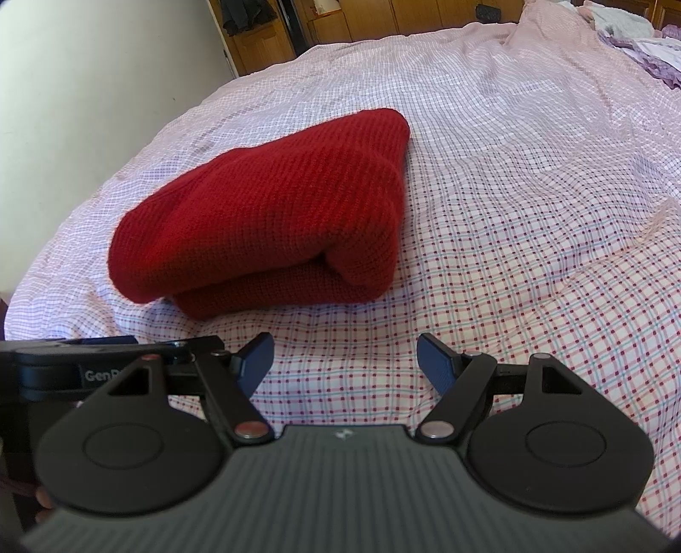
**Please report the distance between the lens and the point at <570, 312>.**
14.5 centimetres

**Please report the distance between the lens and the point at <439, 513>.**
3.6 centimetres

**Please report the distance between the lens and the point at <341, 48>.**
117.6 centimetres

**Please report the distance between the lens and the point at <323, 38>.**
224.5 centimetres

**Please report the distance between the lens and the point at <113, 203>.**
55.6 centimetres

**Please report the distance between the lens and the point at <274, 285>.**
19.6 centimetres

